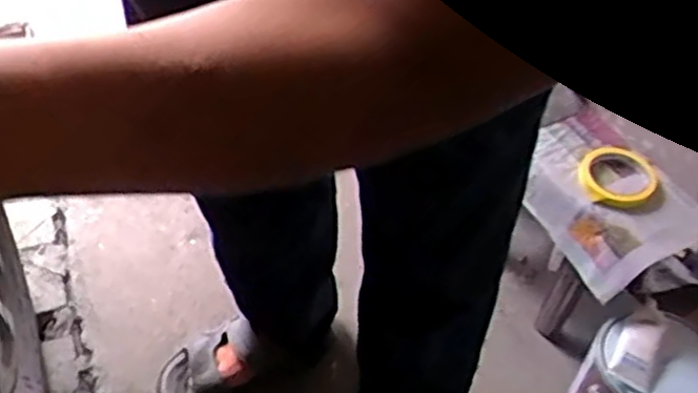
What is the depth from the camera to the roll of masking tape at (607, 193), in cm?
98.0
